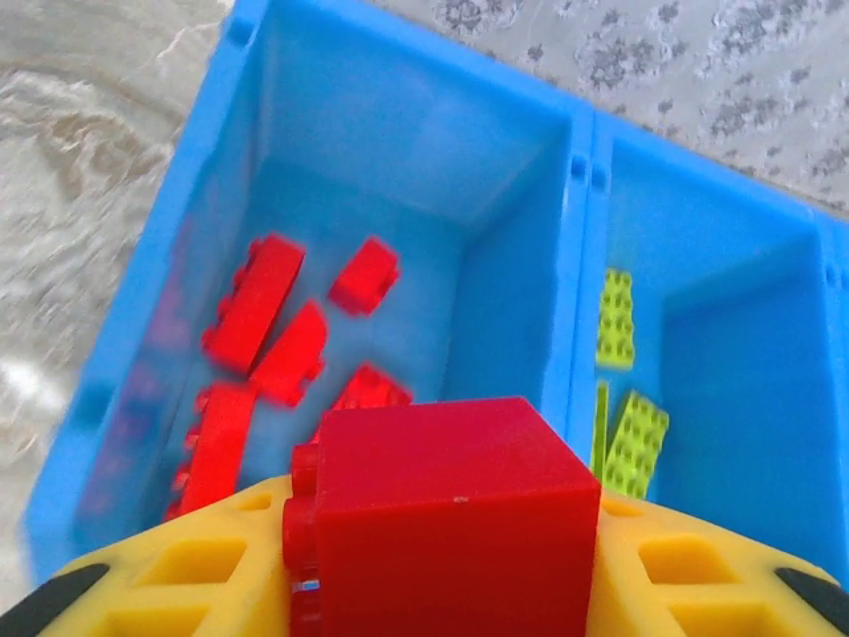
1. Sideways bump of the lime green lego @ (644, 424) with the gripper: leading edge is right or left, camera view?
right
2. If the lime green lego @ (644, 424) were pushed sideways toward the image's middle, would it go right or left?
left
